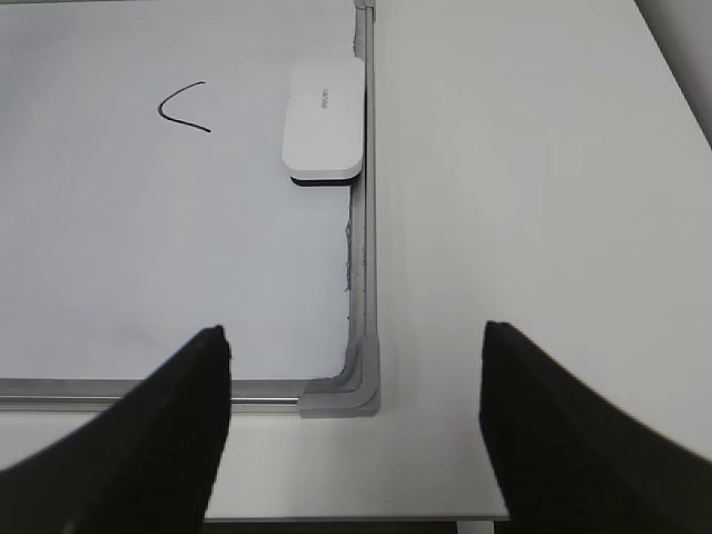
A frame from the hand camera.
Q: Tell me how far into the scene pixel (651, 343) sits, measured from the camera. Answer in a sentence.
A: Along the camera's viewing axis, pixel (651, 343) is 34.4 centimeters out.
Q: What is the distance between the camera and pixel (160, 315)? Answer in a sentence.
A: From where the picture was taken, pixel (160, 315) is about 35.8 centimeters away.
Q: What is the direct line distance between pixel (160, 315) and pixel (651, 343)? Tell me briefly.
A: Straight-line distance, pixel (160, 315) to pixel (651, 343): 31.2 centimeters.
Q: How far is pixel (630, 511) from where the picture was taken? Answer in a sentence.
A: Pixel (630, 511) sits 6.2 centimeters from the camera.
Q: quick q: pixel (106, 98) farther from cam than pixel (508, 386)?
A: yes
